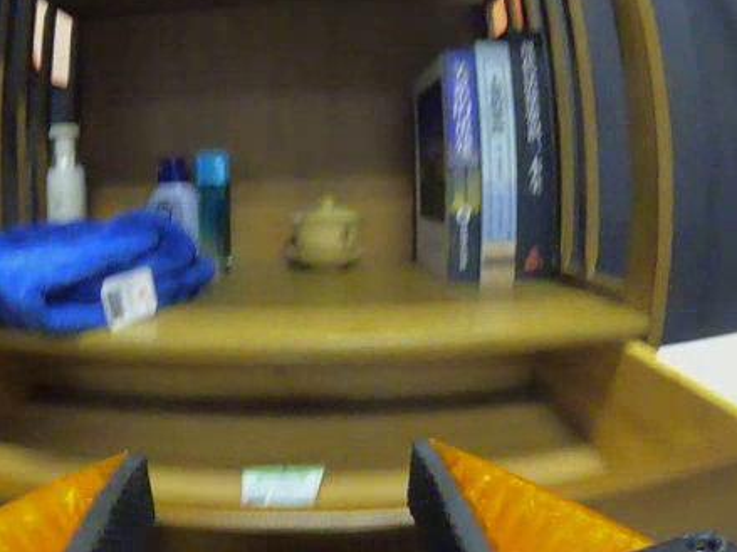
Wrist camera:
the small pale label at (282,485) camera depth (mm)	359
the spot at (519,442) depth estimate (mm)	427
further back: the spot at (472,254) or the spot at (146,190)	spot at (146,190)
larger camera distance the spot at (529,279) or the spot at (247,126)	spot at (247,126)
